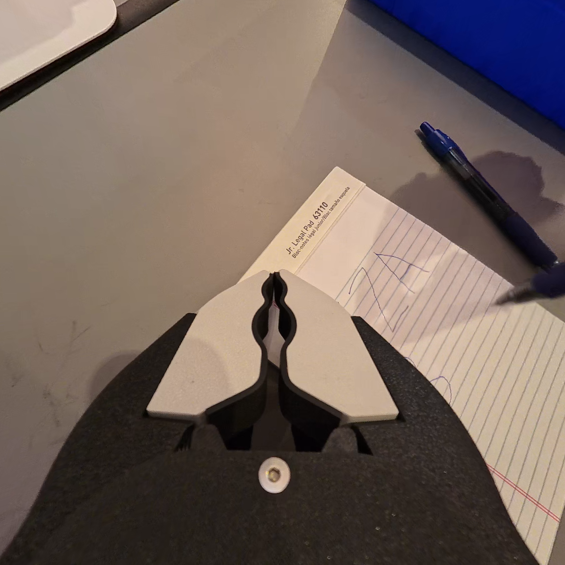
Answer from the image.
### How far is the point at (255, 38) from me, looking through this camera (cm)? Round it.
21cm.

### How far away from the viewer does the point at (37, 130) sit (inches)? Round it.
It's roughly 6in from the lens.

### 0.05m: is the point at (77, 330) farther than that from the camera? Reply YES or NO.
YES

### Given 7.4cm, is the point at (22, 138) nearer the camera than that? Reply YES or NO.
NO

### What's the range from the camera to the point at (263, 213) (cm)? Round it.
Estimated at 17cm.

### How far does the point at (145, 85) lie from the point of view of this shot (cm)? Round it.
Its depth is about 18cm.

